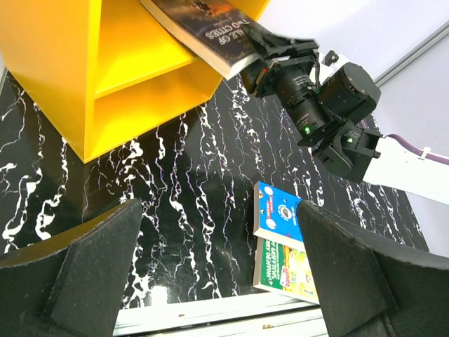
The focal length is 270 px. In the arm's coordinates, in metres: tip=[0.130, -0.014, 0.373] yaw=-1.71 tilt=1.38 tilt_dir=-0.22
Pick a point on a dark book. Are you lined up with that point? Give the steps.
Dark book: pixel (206, 24)
Where the gripper would land if it went straight down: (129, 279)
Error right in the picture ≈ 0.027 m
Error up in the picture ≈ 0.363 m
Picture right, in the arm's axes = (cos(yaw), sin(yaw)) = (cos(-1.71), sin(-1.71)) = (-0.139, -0.990)
Picture up, in the arm's axes = (-sin(yaw), cos(yaw)) = (0.990, -0.139)
Move = error right × picture right + error up × picture up = 0.027 × (-0.139, -0.990) + 0.363 × (0.990, -0.139) = (0.356, -0.077) m
Target = tip + move = (0.130, -0.014) + (0.356, -0.077) = (0.486, -0.091) m
Length of the move = √(0.356² + (-0.077)²) = 0.364 m
Lined up (within 0.02 m)? 0.364 ≥ 0.02, so no
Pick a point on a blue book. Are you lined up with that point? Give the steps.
Blue book: pixel (276, 225)
Where the gripper would land if it went straight down: (129, 279)
Error right in the picture ≈ 0.264 m
Error up in the picture ≈ 0.116 m
Picture right, in the arm's axes = (cos(yaw), sin(yaw)) = (cos(-1.71), sin(-1.71)) = (-0.139, -0.990)
Picture up, in the arm's axes = (-sin(yaw), cos(yaw)) = (0.990, -0.139)
Move = error right × picture right + error up × picture up = 0.264 × (-0.139, -0.990) + 0.116 × (0.990, -0.139) = (0.078, -0.277) m
Target = tip + move = (0.130, -0.014) + (0.078, -0.277) = (0.208, -0.291) m
Length of the move = √(0.078² + (-0.277)²) = 0.288 m
Lined up (within 0.02 m)? 0.288 ≥ 0.02, so no
